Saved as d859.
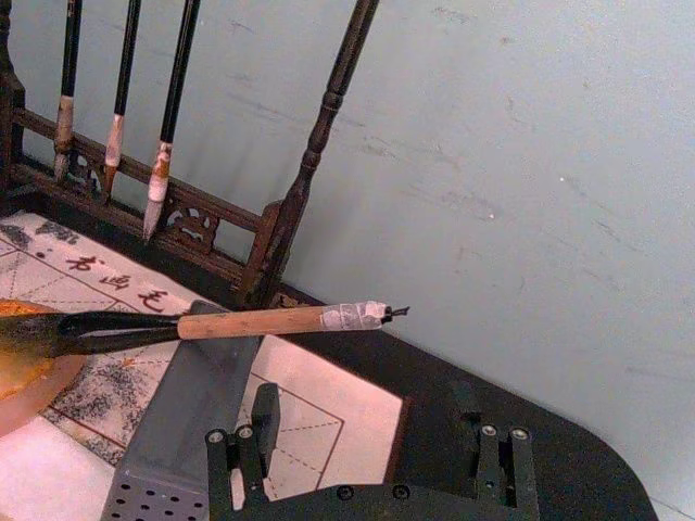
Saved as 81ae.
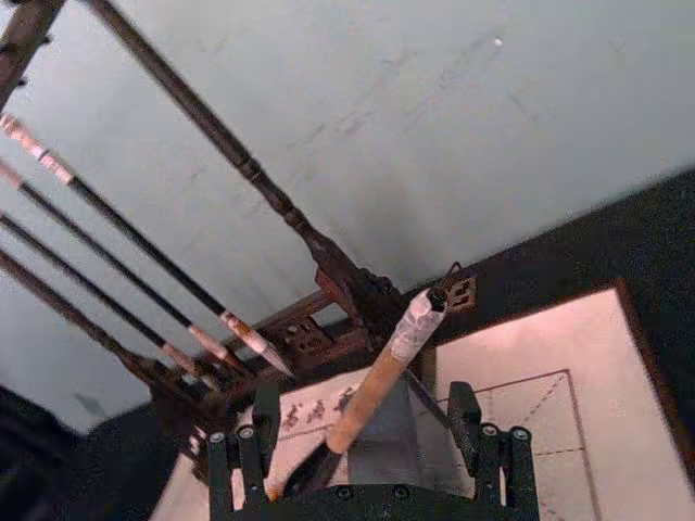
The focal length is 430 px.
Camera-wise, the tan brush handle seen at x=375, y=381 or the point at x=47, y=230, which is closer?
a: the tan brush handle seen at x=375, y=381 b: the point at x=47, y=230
a
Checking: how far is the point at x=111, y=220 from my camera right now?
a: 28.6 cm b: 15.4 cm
a
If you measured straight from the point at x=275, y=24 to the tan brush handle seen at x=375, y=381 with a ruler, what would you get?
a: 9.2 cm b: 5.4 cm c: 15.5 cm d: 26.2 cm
d
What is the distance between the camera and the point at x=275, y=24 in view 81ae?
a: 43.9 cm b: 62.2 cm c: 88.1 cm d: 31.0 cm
d
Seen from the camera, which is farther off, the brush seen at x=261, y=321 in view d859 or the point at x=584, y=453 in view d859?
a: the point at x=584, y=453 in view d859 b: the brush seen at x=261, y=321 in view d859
a
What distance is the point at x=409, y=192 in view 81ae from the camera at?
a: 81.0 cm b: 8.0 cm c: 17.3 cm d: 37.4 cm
d
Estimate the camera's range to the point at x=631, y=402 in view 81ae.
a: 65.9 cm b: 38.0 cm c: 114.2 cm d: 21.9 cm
d
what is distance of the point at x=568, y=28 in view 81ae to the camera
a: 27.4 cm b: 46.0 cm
a
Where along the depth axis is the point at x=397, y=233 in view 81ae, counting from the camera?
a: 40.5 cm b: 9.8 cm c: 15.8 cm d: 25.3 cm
a
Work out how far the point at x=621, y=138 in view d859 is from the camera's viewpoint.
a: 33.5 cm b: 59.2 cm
a
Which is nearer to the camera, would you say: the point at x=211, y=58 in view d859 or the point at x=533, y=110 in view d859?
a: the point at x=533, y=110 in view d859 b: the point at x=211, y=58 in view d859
a
